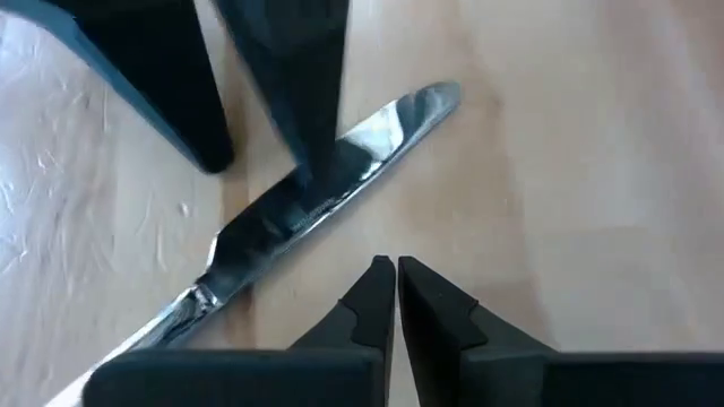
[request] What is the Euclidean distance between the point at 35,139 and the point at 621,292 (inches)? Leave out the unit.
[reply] 8.2
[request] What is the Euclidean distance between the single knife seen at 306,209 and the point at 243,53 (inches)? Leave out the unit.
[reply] 2.0
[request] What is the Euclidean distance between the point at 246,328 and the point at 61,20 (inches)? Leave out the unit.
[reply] 4.0
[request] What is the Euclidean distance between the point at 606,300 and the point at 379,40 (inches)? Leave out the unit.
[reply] 4.9
